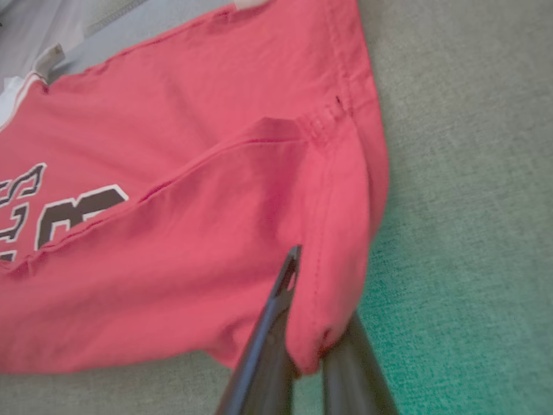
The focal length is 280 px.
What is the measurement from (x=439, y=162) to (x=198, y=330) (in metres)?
0.127

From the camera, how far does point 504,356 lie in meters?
0.086

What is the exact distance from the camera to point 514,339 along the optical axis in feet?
0.285

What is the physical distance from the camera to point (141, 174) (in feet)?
0.558

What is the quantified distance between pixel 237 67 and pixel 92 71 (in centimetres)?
13.5

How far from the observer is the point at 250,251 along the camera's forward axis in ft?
0.395

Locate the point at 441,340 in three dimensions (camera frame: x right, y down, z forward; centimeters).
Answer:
(6.1, 4.9, 9.5)

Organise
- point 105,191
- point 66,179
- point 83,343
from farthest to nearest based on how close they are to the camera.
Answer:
point 66,179 > point 105,191 > point 83,343

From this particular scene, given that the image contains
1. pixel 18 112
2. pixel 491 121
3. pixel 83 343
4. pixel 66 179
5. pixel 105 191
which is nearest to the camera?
pixel 491 121

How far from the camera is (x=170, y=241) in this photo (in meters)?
0.143

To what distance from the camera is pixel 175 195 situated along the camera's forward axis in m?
0.144

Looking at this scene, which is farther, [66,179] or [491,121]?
[66,179]

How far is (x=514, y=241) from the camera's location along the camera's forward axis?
9.7 centimetres

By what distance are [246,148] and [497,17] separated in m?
0.144

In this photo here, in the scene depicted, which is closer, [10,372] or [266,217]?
[266,217]

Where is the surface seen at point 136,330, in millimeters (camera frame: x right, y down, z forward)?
(-65, 58, 135)

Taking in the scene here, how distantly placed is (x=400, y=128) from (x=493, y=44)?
6.4cm

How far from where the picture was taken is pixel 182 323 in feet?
0.414

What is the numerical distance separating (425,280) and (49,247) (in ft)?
0.658

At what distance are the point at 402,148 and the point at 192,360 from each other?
5.39 inches

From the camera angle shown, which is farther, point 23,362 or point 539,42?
point 23,362

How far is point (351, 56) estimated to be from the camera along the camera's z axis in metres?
0.153

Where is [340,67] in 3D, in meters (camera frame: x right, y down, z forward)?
(0.033, -0.073, 0.151)
